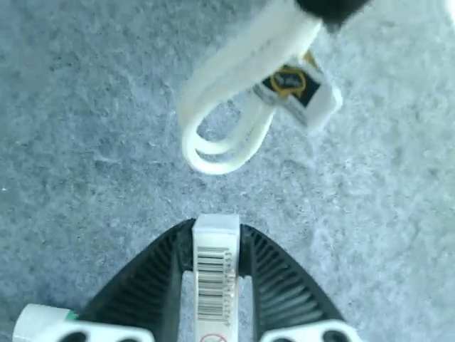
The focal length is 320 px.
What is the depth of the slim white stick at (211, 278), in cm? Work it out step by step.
Actual size ≈ 1.5 cm
Endpoints: (195, 278), (237, 278)
Size in pixels = 237 - 195 = 42 px
Depth = focal length × actual size / size in pixels = 320 × 1.5 / 42 = 11.4 cm
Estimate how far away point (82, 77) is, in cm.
17.9
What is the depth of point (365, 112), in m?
0.212
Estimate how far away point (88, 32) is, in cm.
17.9
